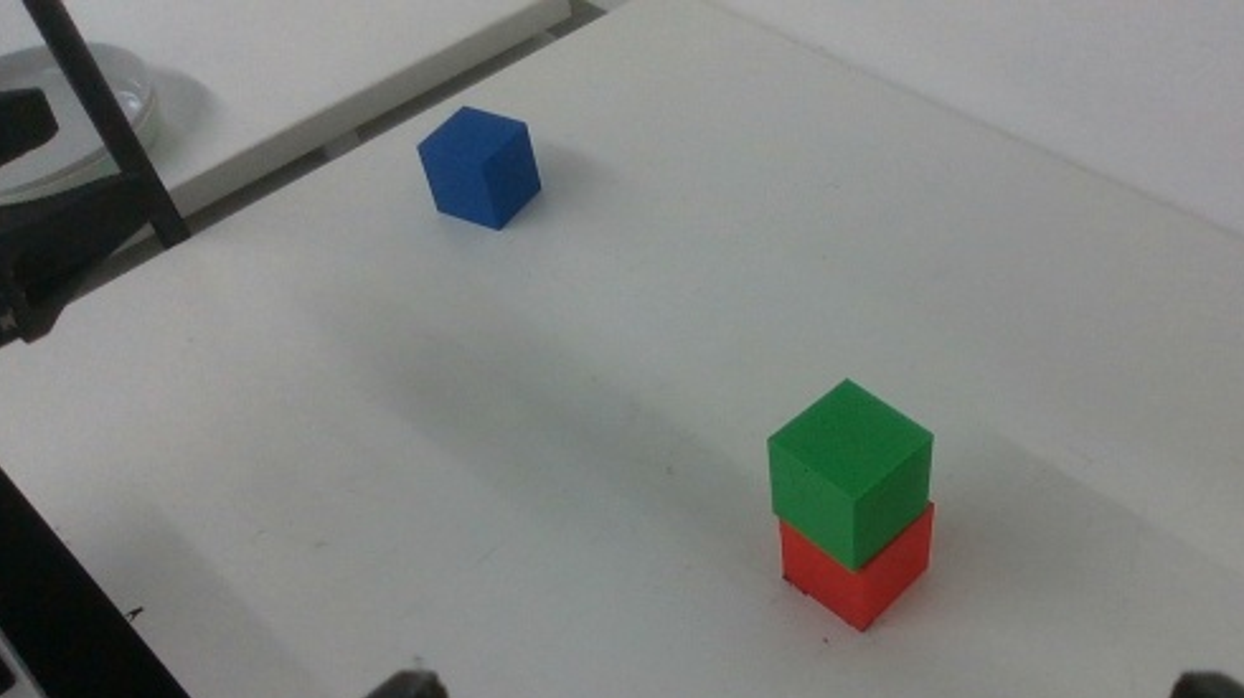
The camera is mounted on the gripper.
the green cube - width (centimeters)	6.8
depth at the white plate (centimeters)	77.4
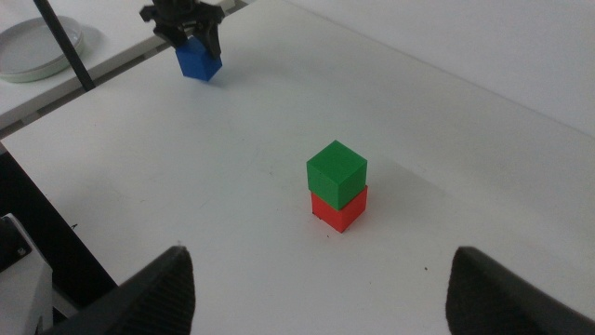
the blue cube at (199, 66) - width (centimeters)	6.9
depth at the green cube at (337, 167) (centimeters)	46.8
